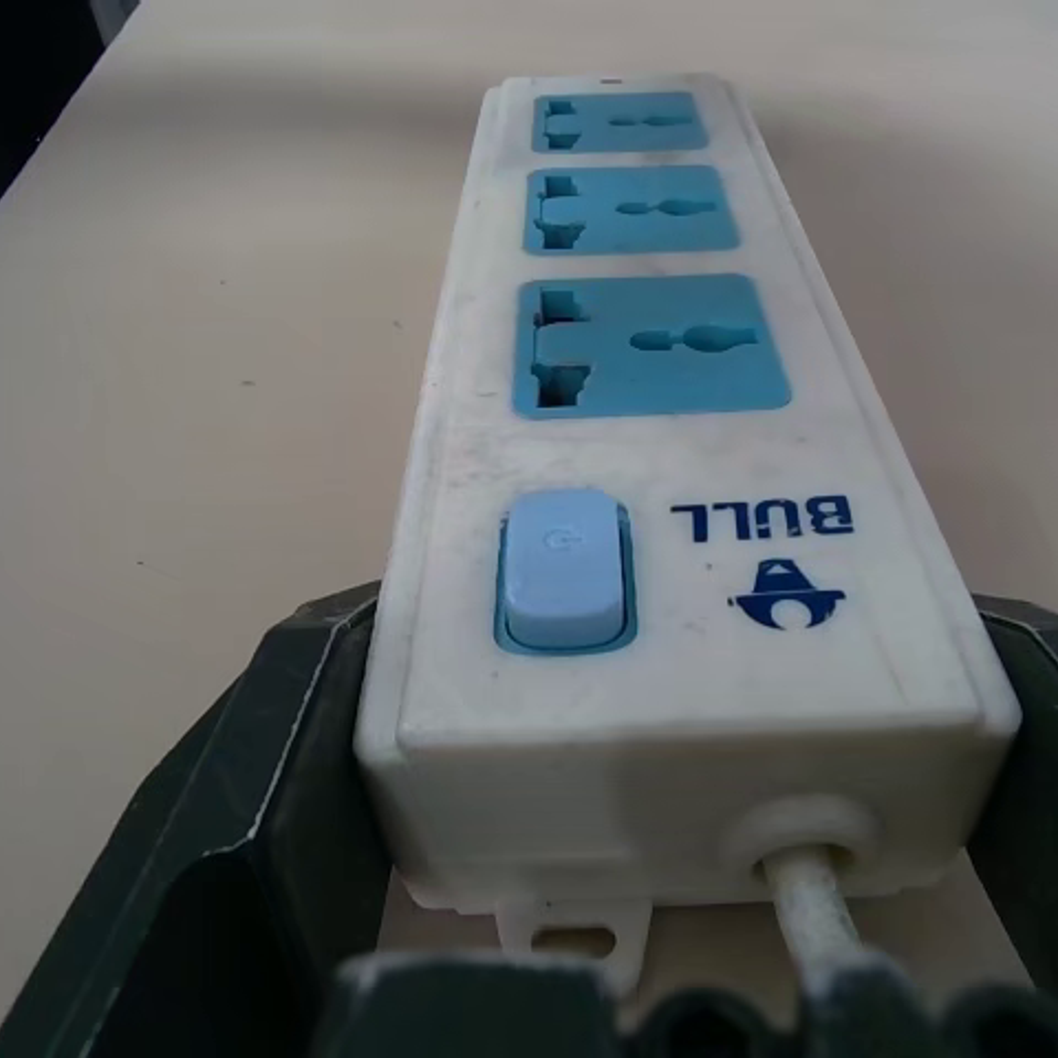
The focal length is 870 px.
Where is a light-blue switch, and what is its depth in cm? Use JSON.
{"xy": [563, 552], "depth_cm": 7.6}
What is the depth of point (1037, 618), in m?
0.077
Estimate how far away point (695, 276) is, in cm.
11.9
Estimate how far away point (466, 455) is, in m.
0.092
